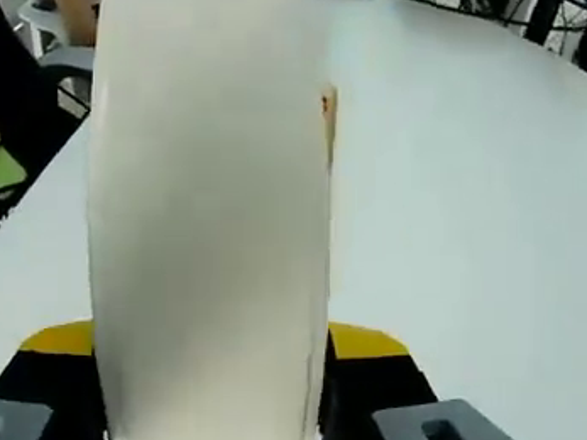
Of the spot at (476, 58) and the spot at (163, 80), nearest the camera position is the spot at (163, 80).
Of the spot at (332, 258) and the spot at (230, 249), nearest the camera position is the spot at (230, 249).
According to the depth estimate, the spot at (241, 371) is 8.1 centimetres from the camera.
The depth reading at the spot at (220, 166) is 7.7 centimetres.
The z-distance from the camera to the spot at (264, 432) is 8.4 centimetres.
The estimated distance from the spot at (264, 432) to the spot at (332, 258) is 14.1 centimetres.
